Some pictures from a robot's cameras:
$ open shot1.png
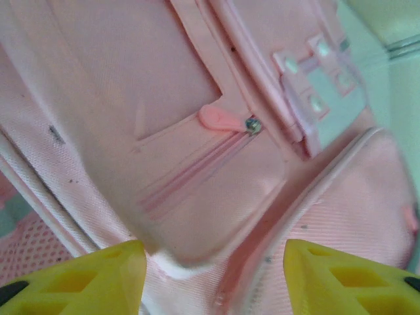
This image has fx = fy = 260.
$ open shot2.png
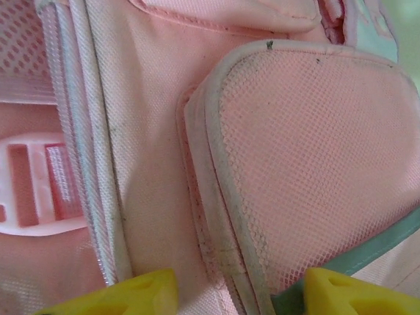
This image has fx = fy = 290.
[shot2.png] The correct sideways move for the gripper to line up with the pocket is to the right.
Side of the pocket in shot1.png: right.
